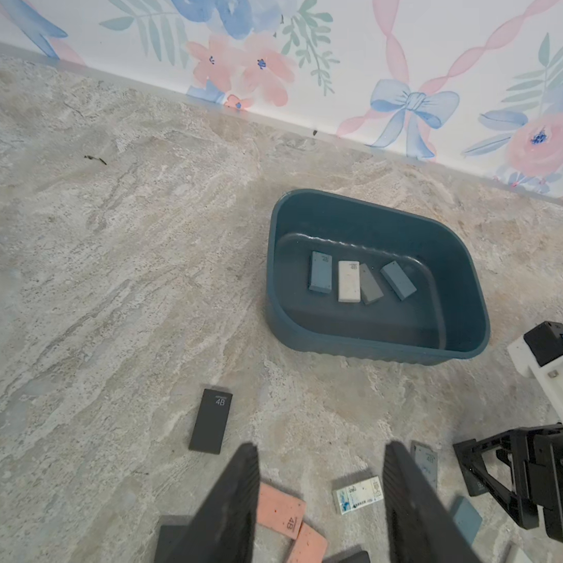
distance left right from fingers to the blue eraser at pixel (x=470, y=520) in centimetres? 13.5 centimeters right.
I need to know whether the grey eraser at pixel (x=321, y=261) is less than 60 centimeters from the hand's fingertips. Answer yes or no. Yes.
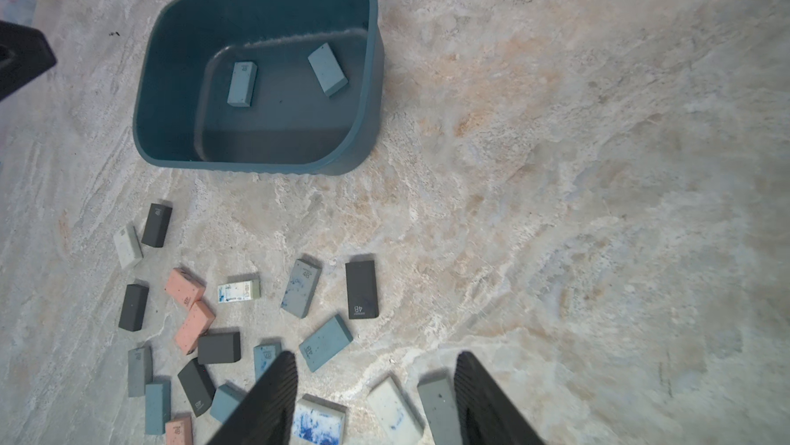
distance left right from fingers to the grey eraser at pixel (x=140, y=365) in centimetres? 25.4 centimeters left.
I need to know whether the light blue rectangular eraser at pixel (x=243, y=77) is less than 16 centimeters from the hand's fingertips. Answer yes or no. No.
